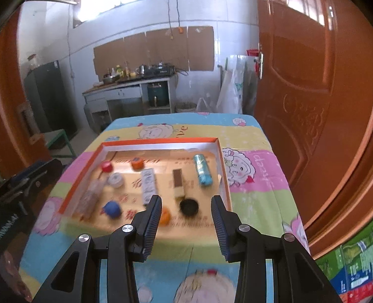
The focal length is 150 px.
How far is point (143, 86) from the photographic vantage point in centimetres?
156.8

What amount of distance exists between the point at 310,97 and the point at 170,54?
1842 mm

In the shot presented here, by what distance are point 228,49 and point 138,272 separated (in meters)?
2.200

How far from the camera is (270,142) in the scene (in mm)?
795

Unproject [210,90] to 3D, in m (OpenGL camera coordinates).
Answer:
(0.323, 0.836, -1.947)

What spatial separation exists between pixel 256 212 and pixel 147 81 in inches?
63.45

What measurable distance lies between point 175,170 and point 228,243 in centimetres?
20.5

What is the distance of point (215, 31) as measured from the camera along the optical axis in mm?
1482

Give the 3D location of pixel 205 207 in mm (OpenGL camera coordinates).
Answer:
(30, -89, -229)

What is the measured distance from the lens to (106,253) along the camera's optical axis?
0.193 feet

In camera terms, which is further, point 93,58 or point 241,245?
point 93,58

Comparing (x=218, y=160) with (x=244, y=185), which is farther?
(x=218, y=160)

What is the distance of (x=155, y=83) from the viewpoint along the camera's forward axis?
1.598 meters

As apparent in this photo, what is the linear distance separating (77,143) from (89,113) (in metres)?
0.525

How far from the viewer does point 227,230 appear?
0.241 ft

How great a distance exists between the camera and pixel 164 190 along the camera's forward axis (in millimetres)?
259

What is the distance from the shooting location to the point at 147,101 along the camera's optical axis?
1.714 meters

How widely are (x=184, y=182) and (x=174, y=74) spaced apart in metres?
1.626

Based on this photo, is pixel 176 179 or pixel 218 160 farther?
pixel 218 160

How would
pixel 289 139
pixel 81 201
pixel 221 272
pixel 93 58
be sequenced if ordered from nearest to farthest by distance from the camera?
pixel 221 272
pixel 81 201
pixel 289 139
pixel 93 58

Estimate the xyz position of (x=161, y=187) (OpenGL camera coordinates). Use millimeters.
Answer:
(-44, -64, -264)

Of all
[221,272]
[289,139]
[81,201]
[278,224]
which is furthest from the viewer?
[289,139]

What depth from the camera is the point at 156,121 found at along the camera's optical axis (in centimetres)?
50.9
